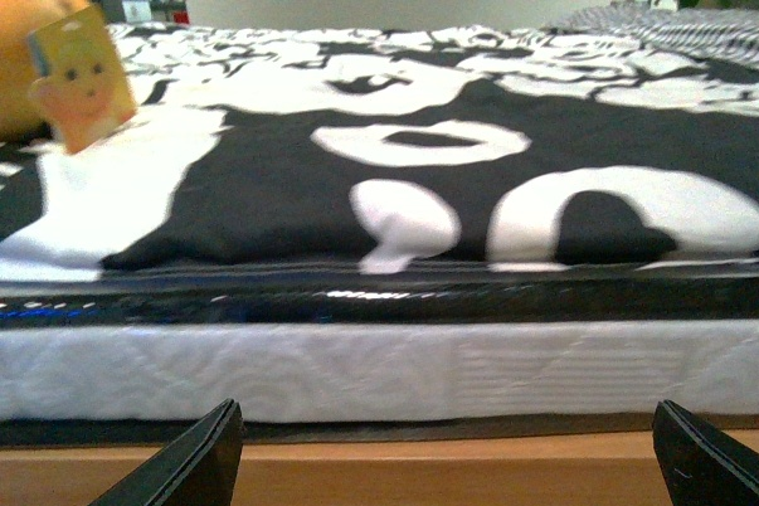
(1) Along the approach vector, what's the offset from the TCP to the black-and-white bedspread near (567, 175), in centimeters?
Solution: 16.9 cm from the fingertips.
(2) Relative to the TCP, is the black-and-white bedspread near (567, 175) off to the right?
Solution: yes
